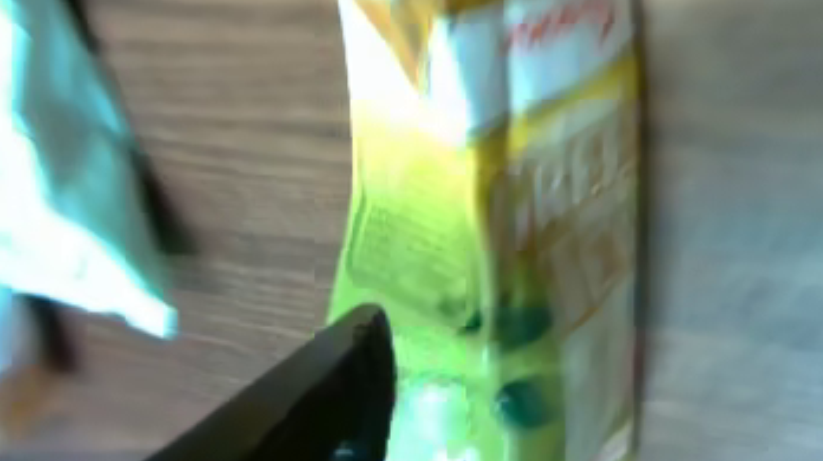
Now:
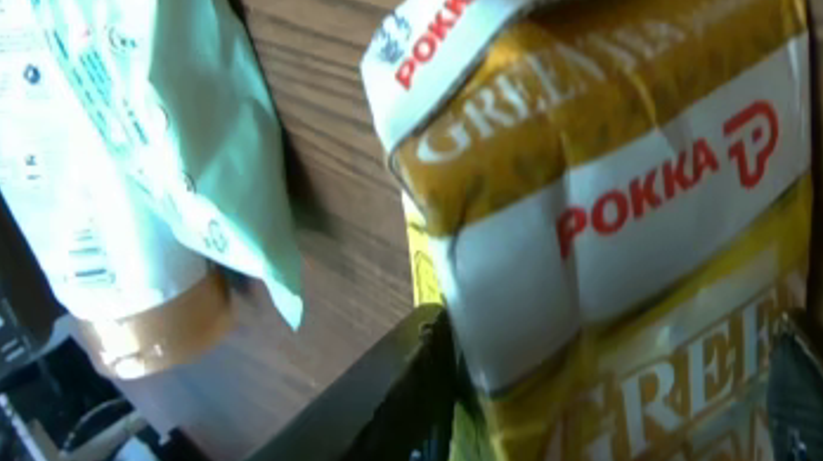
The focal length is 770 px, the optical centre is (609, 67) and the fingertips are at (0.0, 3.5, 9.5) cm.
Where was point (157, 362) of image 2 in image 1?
out of view
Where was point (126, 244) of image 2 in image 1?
out of view
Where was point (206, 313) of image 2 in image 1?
[30, 395]
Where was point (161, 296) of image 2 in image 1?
out of view
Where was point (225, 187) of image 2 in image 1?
[86, 205]
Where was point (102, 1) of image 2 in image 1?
out of view
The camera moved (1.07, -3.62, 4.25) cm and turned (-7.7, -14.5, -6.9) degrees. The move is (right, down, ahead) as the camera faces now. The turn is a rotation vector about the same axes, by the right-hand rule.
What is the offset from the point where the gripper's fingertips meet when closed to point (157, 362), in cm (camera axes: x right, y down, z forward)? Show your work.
In image 1: out of view, so can't triangulate
Estimated depth ≈ 26.2 cm
Right of the camera ≈ -15.6 cm
Down from the camera ≈ 10.2 cm
From the fingertips = (right, down, depth) - fingertips = (-15.6, 10.2, 26.2) - (0.0, 3.5, 9.5) = (-15.6, 6.7, 16.7) cm
Is that point where the fingertips would close? no
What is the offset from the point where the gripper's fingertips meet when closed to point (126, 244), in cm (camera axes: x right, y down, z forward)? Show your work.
In image 1: out of view, so can't triangulate
Estimated depth ≈ 24.8 cm
Right of the camera ≈ -15.7 cm
Down from the camera ≈ 5.8 cm
From the fingertips = (right, down, depth) - fingertips = (-15.7, 5.8, 24.8) - (0.0, 3.5, 9.5) = (-15.7, 2.3, 15.3) cm
Is that point where the fingertips would close? no
